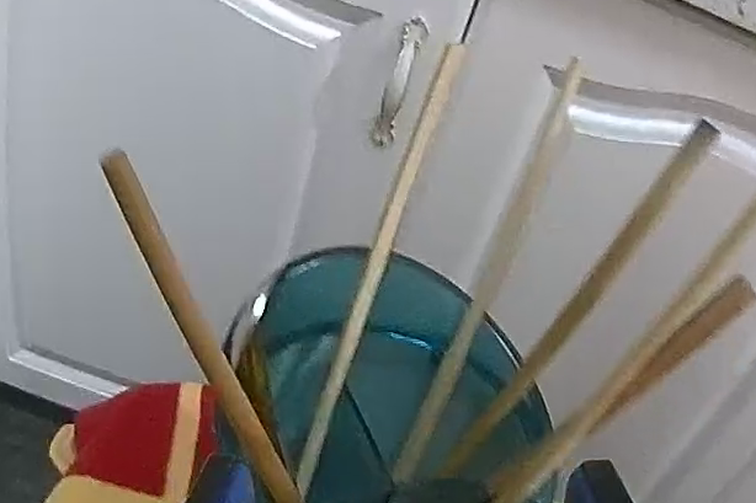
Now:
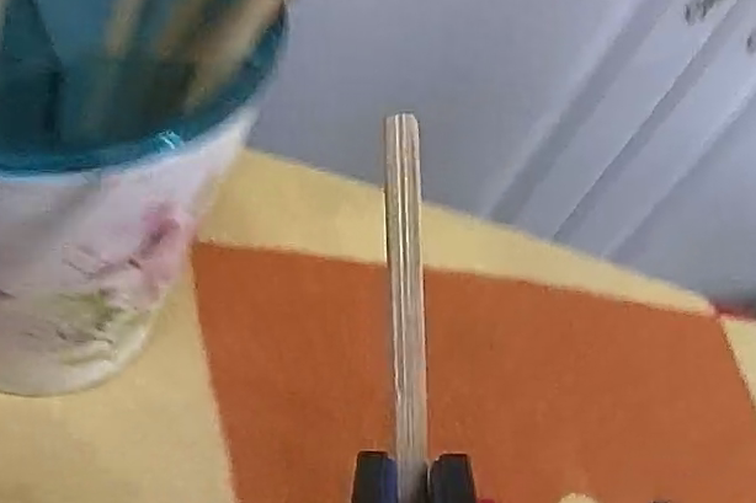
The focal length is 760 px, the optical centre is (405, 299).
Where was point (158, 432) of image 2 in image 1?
out of view
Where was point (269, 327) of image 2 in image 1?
out of view
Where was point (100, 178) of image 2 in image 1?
out of view
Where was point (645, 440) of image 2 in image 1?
out of view
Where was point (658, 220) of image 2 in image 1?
out of view
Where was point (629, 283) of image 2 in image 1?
out of view
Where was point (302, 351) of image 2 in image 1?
out of view
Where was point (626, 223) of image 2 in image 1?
out of view
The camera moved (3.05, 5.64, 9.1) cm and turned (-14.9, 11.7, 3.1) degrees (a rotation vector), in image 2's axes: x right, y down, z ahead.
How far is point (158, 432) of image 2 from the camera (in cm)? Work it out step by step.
Same point in image 1: out of view, so can't triangulate
Depth by eye ≈ 23.0 cm
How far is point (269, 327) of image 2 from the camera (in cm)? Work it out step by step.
Same point in image 1: out of view, so can't triangulate
Depth by eye ≈ 27.1 cm
